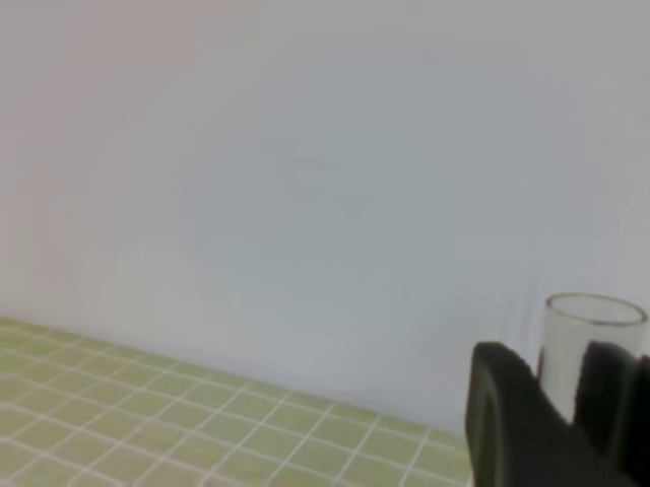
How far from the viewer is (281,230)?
578mm

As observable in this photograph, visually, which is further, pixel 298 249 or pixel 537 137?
pixel 298 249

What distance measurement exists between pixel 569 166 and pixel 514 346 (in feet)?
0.510

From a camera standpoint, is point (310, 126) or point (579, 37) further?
point (310, 126)

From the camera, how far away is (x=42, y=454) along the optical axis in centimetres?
52.0

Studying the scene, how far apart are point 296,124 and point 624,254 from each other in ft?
0.918

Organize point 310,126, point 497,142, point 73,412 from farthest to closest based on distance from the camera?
1. point 73,412
2. point 310,126
3. point 497,142

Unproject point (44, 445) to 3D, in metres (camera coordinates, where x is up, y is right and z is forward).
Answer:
(-0.158, -0.230, 0.531)

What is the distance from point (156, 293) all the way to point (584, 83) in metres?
0.457

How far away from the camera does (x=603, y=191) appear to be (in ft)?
1.482

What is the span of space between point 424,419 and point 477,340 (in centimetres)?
9.6

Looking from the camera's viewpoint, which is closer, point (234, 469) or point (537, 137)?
point (537, 137)

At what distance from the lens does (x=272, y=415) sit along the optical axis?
1.901 ft

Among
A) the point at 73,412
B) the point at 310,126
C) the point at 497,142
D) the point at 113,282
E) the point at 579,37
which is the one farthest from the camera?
the point at 113,282

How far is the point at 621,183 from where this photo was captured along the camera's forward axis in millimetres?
446

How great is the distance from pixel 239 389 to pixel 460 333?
230 millimetres

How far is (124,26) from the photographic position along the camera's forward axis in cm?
57.6

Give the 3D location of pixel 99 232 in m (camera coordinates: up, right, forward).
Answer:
(0.031, -0.235, 0.677)

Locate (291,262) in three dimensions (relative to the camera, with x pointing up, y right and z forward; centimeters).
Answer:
(-0.1, -2.1, 58.4)

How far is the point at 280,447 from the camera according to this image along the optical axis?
533 mm

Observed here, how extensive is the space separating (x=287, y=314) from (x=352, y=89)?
224 mm

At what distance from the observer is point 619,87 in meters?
0.427

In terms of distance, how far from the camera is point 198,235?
2.036ft
